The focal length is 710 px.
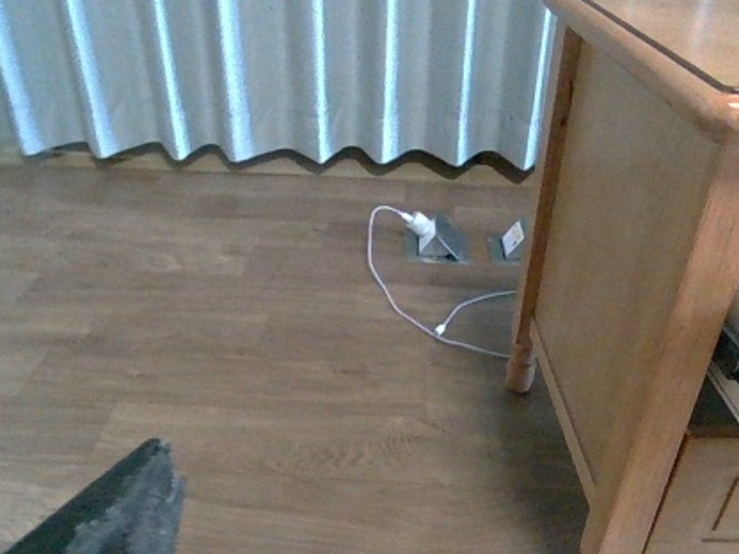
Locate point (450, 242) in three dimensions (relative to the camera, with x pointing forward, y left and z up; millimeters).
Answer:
(1323, -150, 63)

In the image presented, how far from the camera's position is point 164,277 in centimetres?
121.9

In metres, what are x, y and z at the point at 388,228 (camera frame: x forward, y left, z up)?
(1.404, -0.037, 0.094)

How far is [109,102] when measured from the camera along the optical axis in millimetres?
1559

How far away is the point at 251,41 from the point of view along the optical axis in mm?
1506

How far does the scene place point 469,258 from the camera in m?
1.310

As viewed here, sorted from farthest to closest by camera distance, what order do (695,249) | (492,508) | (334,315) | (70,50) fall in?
(70,50)
(334,315)
(492,508)
(695,249)

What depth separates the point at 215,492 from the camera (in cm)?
80.4

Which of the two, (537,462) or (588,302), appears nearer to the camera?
(588,302)

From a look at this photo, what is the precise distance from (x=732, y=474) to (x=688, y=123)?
0.271 meters

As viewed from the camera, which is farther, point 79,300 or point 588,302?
point 79,300

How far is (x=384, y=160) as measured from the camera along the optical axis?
160.9 cm

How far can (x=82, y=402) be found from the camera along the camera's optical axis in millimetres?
937

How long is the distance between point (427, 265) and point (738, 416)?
2.793ft

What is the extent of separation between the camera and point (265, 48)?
1.519m

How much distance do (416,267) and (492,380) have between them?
1.102ft

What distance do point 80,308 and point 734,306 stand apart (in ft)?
3.179
